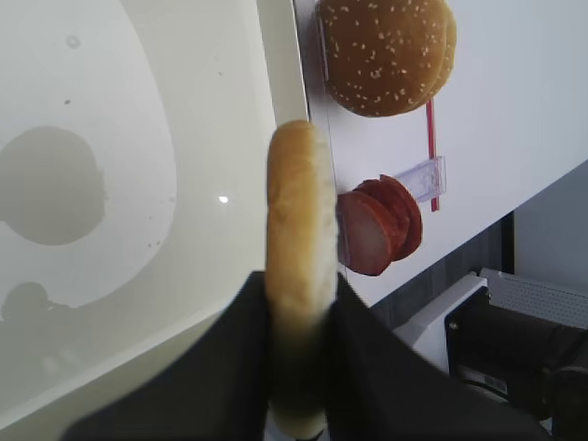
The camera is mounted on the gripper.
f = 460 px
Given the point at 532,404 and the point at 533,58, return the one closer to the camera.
the point at 532,404
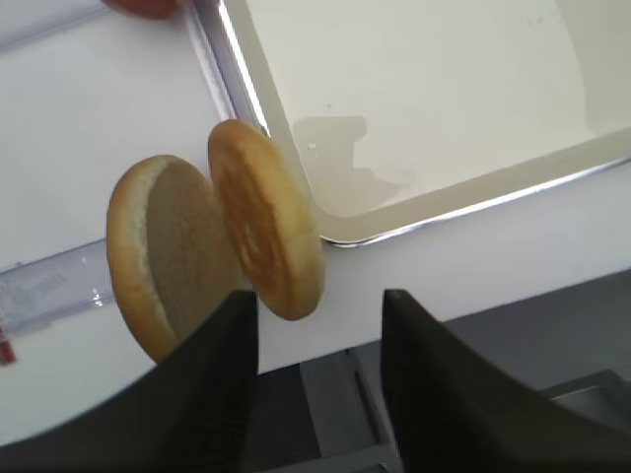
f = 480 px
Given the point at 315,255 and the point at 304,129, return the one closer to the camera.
the point at 315,255
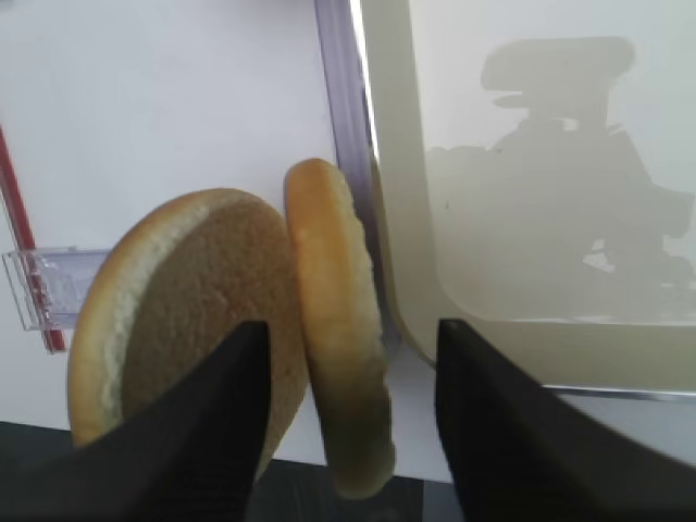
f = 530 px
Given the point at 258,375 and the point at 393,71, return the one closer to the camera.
the point at 258,375
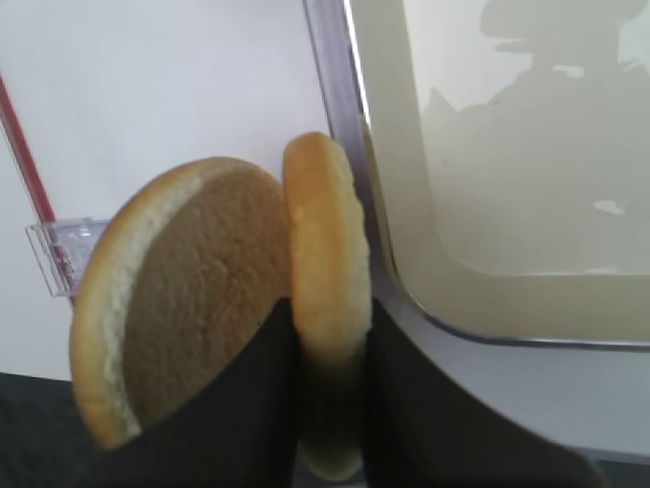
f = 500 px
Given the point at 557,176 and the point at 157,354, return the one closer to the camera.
the point at 157,354
